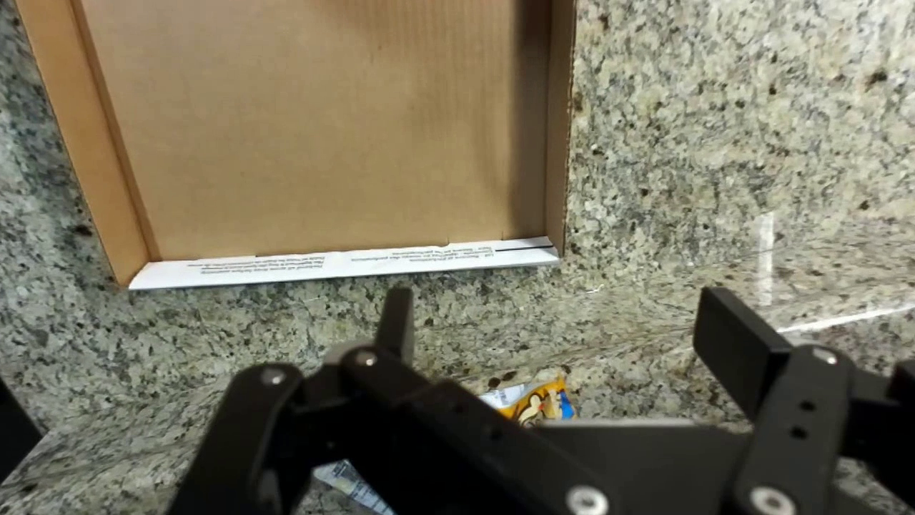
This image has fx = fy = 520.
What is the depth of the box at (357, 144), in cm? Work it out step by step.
Actual size ≈ 33.5 cm
Endpoints: (66, 144), (567, 144)
Size in pixels = 567 − 66 = 501 px
Depth = focal length × actual size / size in pixels = 520 × 33.5 / 501 = 34.8 cm
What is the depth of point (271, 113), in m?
0.375
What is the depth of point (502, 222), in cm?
42.3
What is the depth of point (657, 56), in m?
0.384
